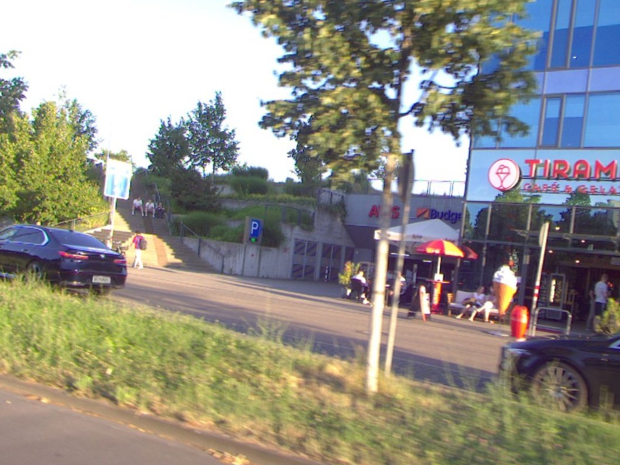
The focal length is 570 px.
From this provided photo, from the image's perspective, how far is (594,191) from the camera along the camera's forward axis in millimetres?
16807

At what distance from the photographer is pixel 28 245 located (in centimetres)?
1421

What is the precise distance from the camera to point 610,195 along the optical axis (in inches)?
658

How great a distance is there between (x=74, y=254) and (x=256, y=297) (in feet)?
21.6

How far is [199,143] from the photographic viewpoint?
137 feet

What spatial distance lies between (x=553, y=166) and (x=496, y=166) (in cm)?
180

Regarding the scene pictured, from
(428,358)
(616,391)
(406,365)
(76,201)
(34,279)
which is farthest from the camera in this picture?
(76,201)

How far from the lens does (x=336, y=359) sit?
8882mm

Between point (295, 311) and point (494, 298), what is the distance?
670 cm

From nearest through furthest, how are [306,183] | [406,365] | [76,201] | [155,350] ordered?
1. [155,350]
2. [406,365]
3. [76,201]
4. [306,183]

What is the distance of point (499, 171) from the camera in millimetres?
18540

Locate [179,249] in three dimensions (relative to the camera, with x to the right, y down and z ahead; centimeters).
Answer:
(-707, 94, 3210)

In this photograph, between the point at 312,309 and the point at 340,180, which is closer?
the point at 340,180

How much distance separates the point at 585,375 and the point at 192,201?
31.8 m

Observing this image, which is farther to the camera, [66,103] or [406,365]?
[66,103]

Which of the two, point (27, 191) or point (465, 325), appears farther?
point (27, 191)

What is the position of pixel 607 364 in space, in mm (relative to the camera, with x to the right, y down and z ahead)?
(3426, 1457, 6275)

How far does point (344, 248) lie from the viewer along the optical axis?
3758 centimetres

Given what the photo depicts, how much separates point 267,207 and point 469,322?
20471mm

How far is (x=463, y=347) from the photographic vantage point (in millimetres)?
12190

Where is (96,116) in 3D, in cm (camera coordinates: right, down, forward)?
(-1486, -773, 4233)

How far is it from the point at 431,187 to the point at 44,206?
21.9 metres

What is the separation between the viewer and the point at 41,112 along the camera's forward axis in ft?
115
